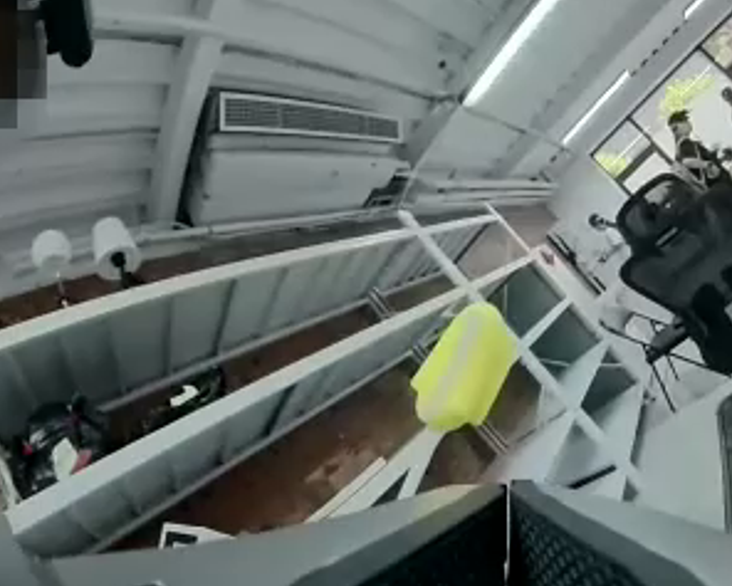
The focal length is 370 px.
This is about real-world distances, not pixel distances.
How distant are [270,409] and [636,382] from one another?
2159mm

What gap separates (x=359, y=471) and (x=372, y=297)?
4.009 feet

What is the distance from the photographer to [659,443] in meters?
1.498

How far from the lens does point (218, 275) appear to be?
122.1 cm

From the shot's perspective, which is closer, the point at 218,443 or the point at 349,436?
the point at 218,443

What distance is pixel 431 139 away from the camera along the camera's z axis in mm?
2677

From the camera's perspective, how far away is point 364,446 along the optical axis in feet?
5.500

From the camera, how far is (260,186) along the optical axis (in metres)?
1.973

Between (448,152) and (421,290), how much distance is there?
154.8 cm

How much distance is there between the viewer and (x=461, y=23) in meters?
2.055

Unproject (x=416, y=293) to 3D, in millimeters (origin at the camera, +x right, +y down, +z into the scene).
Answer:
(324, 0, 2454)

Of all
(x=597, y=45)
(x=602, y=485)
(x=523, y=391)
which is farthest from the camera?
(x=597, y=45)

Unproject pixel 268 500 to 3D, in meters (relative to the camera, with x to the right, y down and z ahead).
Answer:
(-0.404, 0.759, 1.368)

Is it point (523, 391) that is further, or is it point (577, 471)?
point (523, 391)

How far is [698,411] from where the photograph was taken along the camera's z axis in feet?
4.603

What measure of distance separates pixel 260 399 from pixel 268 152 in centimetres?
126.5

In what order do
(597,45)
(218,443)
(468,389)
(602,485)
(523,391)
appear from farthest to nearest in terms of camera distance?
(597,45) → (523,391) → (602,485) → (218,443) → (468,389)

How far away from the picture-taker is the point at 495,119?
3230 millimetres

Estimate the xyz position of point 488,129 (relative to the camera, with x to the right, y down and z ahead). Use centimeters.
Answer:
(109.8, -160.8, 332.0)

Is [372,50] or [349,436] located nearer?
[349,436]

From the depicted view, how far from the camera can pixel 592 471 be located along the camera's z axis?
150.6 centimetres

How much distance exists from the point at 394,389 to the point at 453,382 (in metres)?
1.781

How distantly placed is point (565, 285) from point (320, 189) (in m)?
1.771
